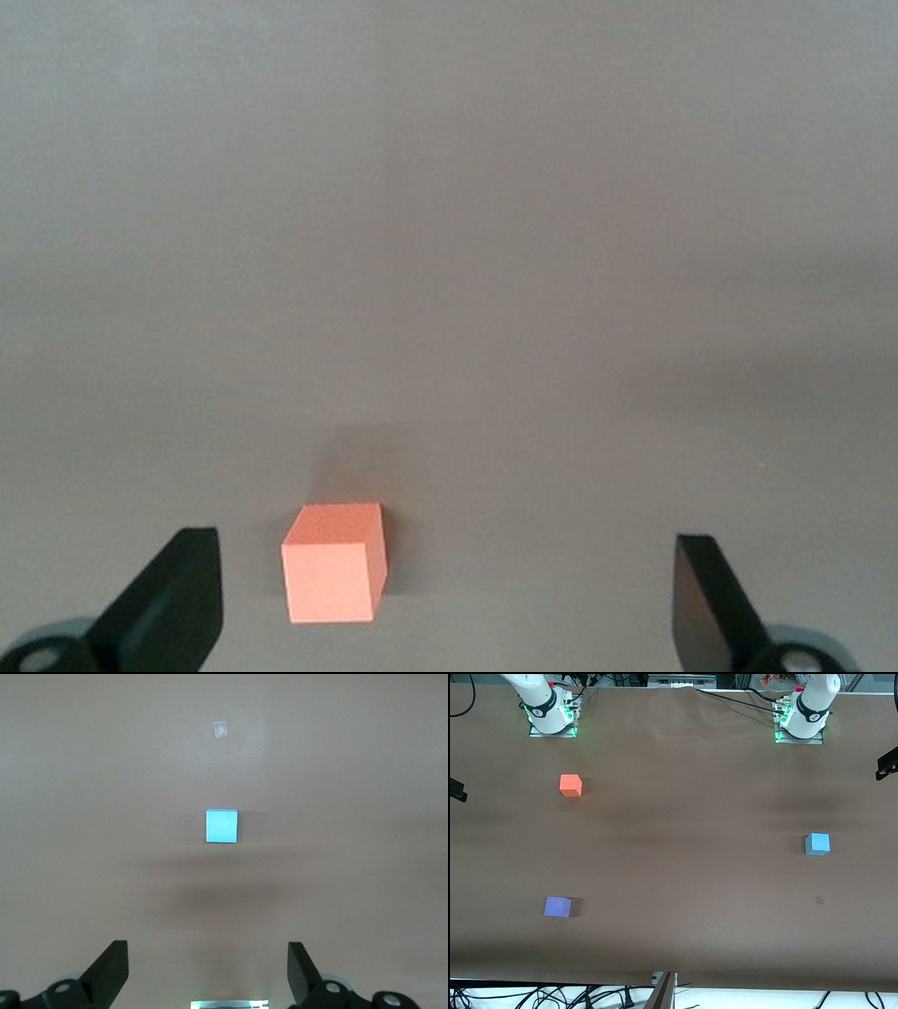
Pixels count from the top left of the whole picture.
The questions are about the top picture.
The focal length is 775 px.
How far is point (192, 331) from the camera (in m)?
0.571
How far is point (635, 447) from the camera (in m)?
0.586
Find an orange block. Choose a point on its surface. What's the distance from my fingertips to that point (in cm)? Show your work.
Where the fingertips would meet: at (454, 549), depth ≈ 16.4 cm
Orange block: at (335, 561), depth ≈ 54.5 cm
Forward = object depth - fingertip depth = 54.5 - 16.4 = 38.1 cm
Right of the fingertips ≈ -10.9 cm
Down from the fingertips ≈ 14.8 cm
Distance = √(forward² + right² + down²) = √(38.1² + (-10.9)² + 14.8²) = 42.3 cm
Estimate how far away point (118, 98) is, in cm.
53.5
